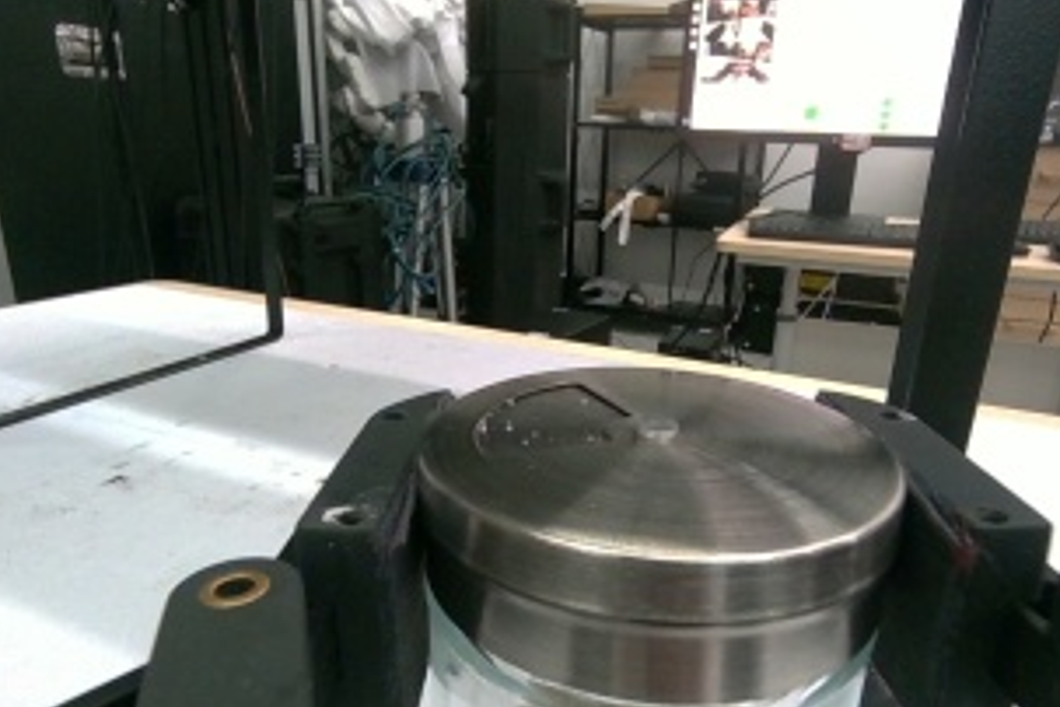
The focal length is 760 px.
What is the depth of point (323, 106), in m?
2.415
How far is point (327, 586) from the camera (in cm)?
7.0
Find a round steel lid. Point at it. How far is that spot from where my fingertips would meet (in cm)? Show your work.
Where the fingertips would meet: pixel (623, 451), depth: about 11.2 cm
Round steel lid: pixel (659, 505), depth: about 7.2 cm
Forward = object depth - fingertip depth = 7.2 - 11.2 = -4.0 cm
Right of the fingertips: about 0.0 cm
Down from the fingertips: about 0.3 cm
Total distance = sqrt(forward^2 + right^2 + down^2) = sqrt((-4.0)^2 + 0.0^2 + 0.3^2) = 4.0 cm
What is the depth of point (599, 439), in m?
0.086
